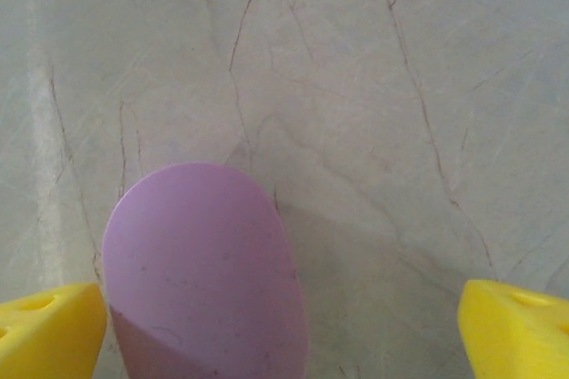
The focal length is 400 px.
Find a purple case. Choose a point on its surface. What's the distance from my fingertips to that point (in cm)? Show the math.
Where the fingertips would meet: pixel (281, 304), depth ≈ 9.3 cm
Purple case: pixel (203, 276), depth ≈ 8.2 cm
Forward = object depth − fingertip depth = 8.2 − 9.3 = -1.1 cm
Right of the fingertips ≈ -1.6 cm
Down from the fingertips ≈ -1.0 cm
Straight-line distance = √(forward² + right² + down²) = √((-1.1)² + (-1.6)² + (-1.0)²) = 2.2 cm
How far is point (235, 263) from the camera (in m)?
0.083
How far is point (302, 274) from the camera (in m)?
0.110
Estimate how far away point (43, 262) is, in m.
0.106
